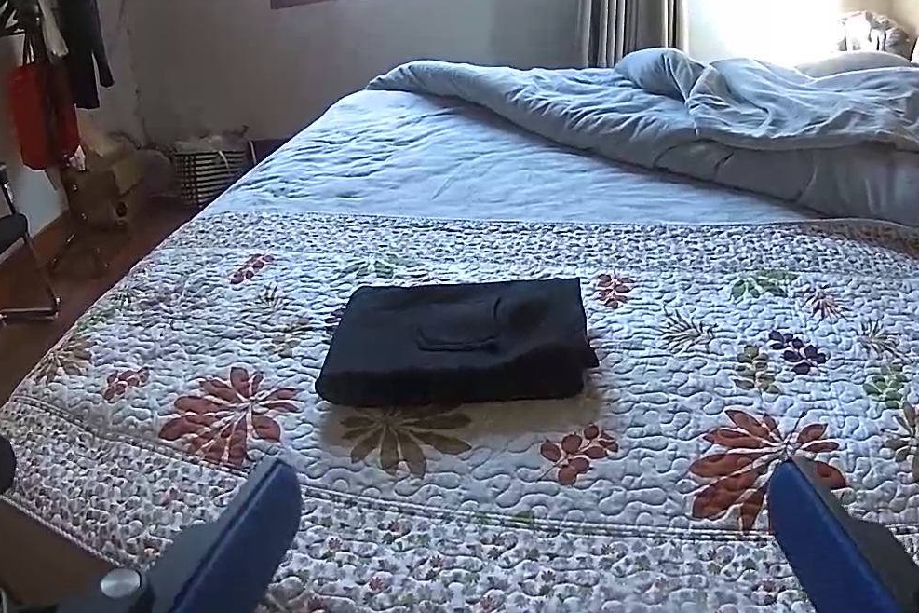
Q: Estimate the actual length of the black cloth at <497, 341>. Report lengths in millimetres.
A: Approx. 309 mm.
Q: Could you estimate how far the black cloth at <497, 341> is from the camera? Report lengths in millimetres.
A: Approx. 665 mm.
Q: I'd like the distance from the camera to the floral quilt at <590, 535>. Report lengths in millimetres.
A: Approx. 506 mm.
